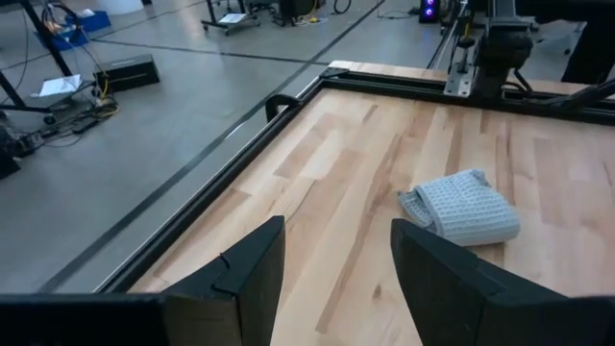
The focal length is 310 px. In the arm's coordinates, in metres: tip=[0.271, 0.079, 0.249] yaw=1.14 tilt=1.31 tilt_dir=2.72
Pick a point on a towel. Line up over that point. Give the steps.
Towel: pixel (461, 208)
Spot straight below the gripper: below the image
Gap right in the image ≈ 0.161 m
Gap up in the image ≈ 0.202 m
Image right, in the arm's axes = (cos(yaw), sin(yaw)) = (cos(1.14), sin(1.14)) = (0.418, 0.909)
Image up, in the arm's axes = (-sin(yaw), cos(yaw)) = (-0.909, 0.418)
Move = gap right × image right + gap up × image up = 0.161 × (0.418, 0.909) + 0.202 × (-0.909, 0.418) = (-0.116, 0.231) m
Target = tip + move = (0.271, 0.079) + (-0.116, 0.231) = (0.155, 0.310) m
Distance to move = √((-0.116)² + 0.231²) = 0.258 m
Lined up before moving (within 0.02 m)? 0.258 ≥ 0.02, so no
